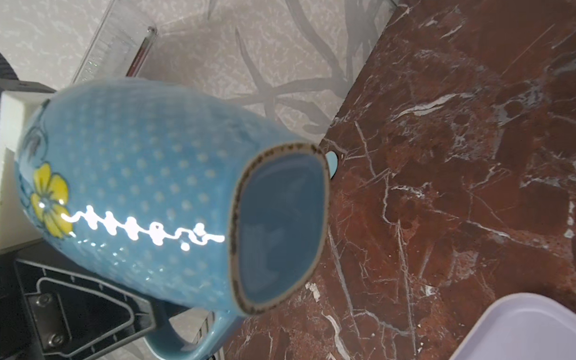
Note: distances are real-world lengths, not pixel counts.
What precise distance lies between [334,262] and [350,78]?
0.40m

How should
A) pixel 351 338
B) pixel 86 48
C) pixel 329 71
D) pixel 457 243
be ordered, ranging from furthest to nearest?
1. pixel 329 71
2. pixel 86 48
3. pixel 351 338
4. pixel 457 243

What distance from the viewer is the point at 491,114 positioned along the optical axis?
12.82 inches

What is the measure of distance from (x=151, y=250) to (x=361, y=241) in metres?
0.35

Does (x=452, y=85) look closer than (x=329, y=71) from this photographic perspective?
Yes

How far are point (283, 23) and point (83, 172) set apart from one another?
22.99 inches

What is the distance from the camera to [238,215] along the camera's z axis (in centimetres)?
7.8

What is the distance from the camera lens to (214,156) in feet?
0.27

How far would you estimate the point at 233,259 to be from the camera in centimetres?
7.8

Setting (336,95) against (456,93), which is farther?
(336,95)

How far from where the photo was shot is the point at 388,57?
0.55 meters

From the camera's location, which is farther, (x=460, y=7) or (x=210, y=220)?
(x=460, y=7)

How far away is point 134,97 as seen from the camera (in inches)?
4.04

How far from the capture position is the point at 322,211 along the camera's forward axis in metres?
0.11

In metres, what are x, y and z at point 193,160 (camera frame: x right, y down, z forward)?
(-0.024, -0.004, 0.082)

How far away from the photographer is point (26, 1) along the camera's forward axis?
0.50 metres

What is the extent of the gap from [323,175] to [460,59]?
388 millimetres

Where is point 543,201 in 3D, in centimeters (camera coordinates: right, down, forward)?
(21.0, 1.7, 24.7)

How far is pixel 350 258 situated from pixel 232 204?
0.36 metres

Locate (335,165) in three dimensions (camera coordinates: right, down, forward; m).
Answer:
(0.082, -0.020, 0.541)

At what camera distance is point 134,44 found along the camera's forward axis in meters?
0.47

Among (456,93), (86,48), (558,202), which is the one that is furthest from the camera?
(86,48)

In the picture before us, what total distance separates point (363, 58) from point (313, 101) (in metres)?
0.14
